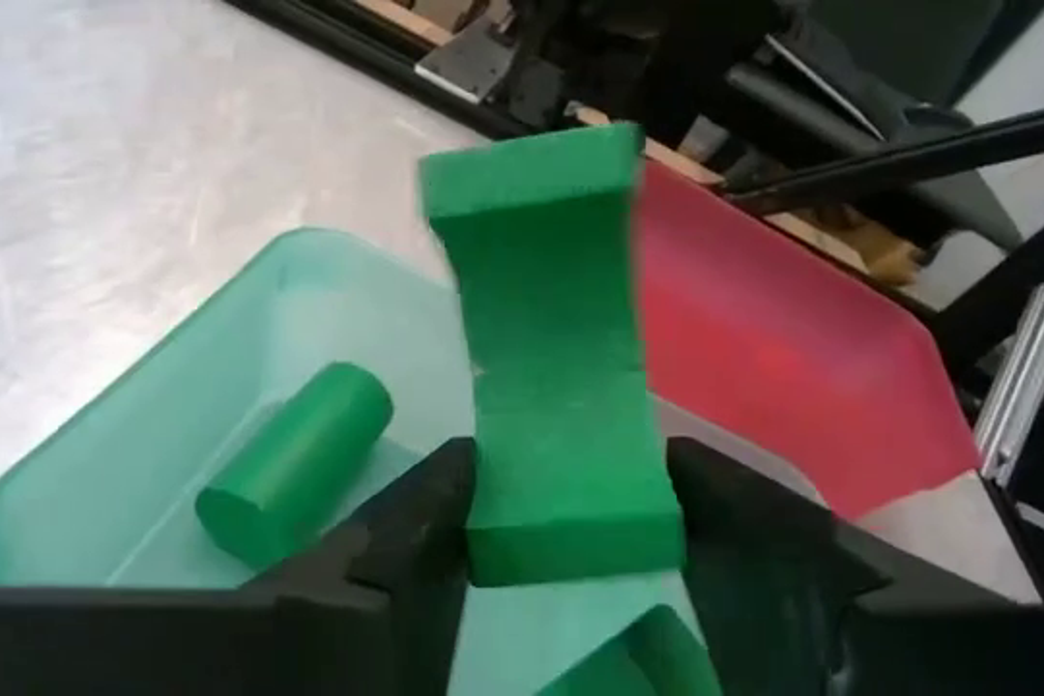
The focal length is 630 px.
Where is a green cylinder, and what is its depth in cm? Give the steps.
Pixel: (294, 464)
Endpoints: (224, 550), (379, 381)
Apparent span = sqrt((379 - 224)**2 + (550 - 381)**2) = 229 px
Actual span ~ 6.6 cm
Distance = focal length * actual span / apparent span = 630 * 6.6 / 229 = 18.2 cm
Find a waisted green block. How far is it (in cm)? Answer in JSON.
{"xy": [550, 368], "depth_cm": 9.7}
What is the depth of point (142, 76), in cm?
32.6
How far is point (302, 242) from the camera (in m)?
0.18
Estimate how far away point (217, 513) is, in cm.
16.5
